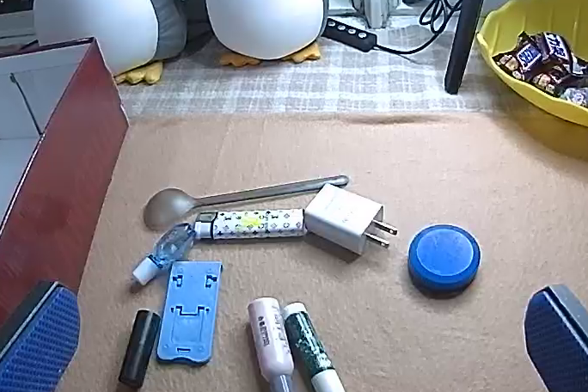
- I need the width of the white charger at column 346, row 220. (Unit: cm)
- Just about 4.3 cm.
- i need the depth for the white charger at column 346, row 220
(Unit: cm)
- Depth: 37.0 cm.
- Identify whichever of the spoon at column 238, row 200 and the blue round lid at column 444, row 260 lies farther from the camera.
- The spoon is the farther one.
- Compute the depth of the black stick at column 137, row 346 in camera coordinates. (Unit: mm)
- It's roughly 318 mm from the lens.
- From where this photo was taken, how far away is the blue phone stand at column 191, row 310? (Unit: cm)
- The depth is 34.5 cm.
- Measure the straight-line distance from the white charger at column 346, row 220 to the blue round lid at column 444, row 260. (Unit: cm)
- It's about 7.5 cm.
